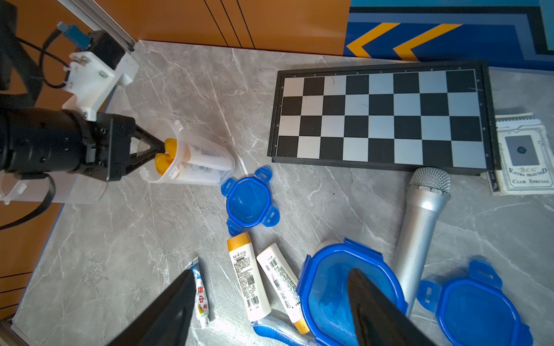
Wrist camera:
<question>In this image, is the white bottle at (x=239, y=244) narrower than 2.5 centimetres?
(a) No (b) Yes</question>
<answer>a</answer>
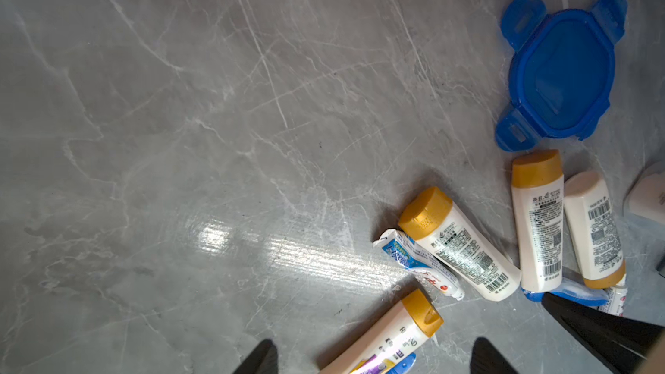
<question>In this image, is the bottle at (x=435, y=222) narrower than 1 centimetre?
(a) Yes (b) No</question>
<answer>b</answer>
